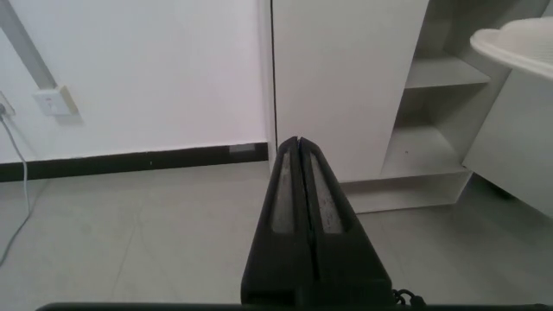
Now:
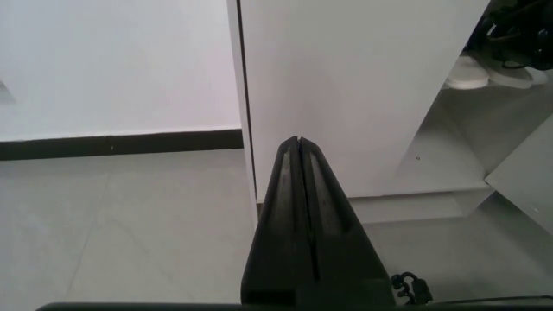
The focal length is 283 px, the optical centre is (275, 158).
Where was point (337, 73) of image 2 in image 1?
[338, 72]
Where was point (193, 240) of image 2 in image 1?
[225, 231]
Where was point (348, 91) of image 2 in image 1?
[346, 84]
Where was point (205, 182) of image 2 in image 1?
[231, 187]
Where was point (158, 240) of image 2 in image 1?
[195, 232]
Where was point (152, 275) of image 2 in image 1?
[192, 259]
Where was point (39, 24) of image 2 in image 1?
[114, 63]
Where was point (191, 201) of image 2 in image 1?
[220, 202]
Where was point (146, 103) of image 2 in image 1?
[184, 122]
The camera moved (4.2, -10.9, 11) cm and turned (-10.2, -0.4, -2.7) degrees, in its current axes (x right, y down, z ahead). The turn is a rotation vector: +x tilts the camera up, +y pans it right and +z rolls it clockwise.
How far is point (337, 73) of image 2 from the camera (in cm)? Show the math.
Match in image 1: (338, 72)
Lens distortion: small
Without the rotation = (338, 72) rotated by (10.2, 0.4, 2.7) degrees = (350, 16)
Parallax in y = 16 - 73 = -57 px
Pixels from centre = 16 - 158 = -142 px
Depth = (focal length * move down - pixels from centre * move ahead) / parallax = (283 * (-10.9) - (-142) * 11) / (-57) = (-3084.7 - (-1562)) / (-57) = -1522.7 / (-57) = 26.7 cm
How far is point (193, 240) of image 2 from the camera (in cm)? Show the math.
Match in image 1: (225, 231)
Lens distortion: small
Without the rotation = (225, 231) rotated by (10.2, 0.4, 2.7) degrees = (226, 177)
Parallax in y = 177 - 240 = -63 px
Pixels from centre = 177 - 158 = 19 px
Depth = (focal length * move down - pixels from centre * move ahead) / parallax = (283 * (-10.9) - 19 * 11) / (-63) = (-3084.7 - 209) / (-63) = -3293.7 / (-63) = 52.3 cm
